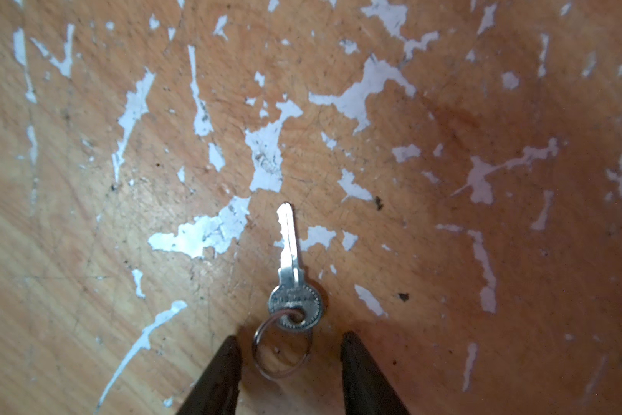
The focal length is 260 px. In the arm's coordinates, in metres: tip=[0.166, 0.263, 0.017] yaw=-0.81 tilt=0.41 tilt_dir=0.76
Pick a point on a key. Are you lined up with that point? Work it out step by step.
Key: at (293, 283)
Where the gripper would land: (288, 339)
Offset right in the image ≈ 0.002 m
Offset up in the image ≈ 0.021 m
Image right, in the arm's axes = (cos(yaw), sin(yaw)) = (cos(-0.81), sin(-0.81)) = (0.689, -0.724)
Image up, in the arm's axes = (-sin(yaw), cos(yaw)) = (0.724, 0.689)
Move = offset right × image right + offset up × image up = 0.002 × (0.689, -0.724) + 0.021 × (0.724, 0.689) = (0.017, 0.013) m
New position = tip + move = (0.166, 0.263) + (0.017, 0.013) = (0.183, 0.276) m
Distance to move = √(0.017² + 0.013²) = 0.021 m
Lined up (within 0.02 m)? 0.021 ≥ 0.02, so no
